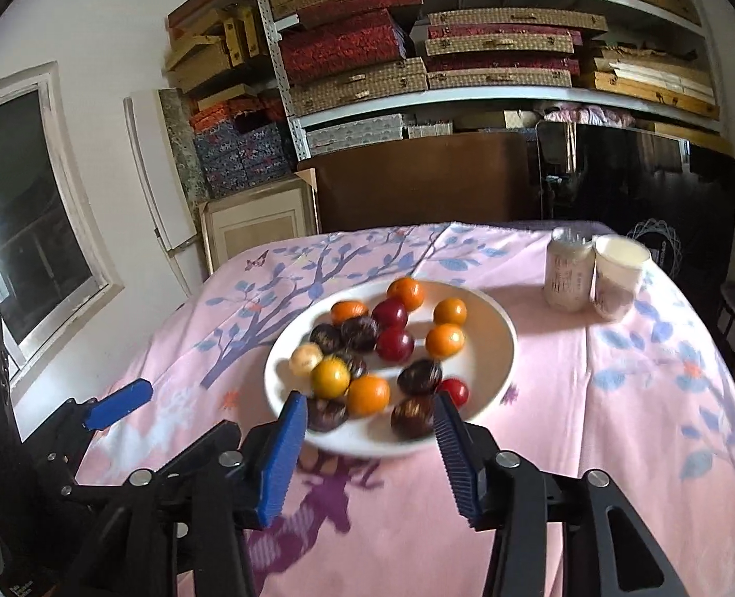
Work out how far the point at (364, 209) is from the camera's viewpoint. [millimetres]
1234 millimetres
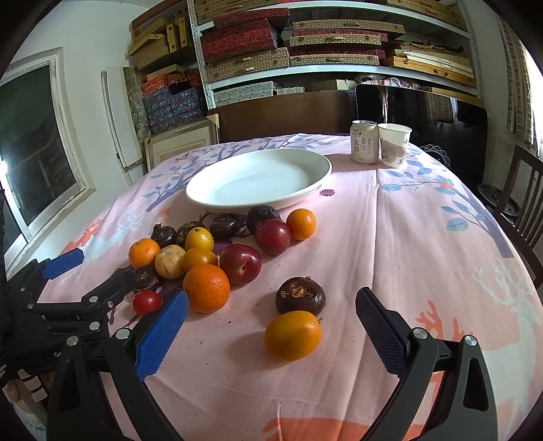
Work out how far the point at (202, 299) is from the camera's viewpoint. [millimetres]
161 millimetres
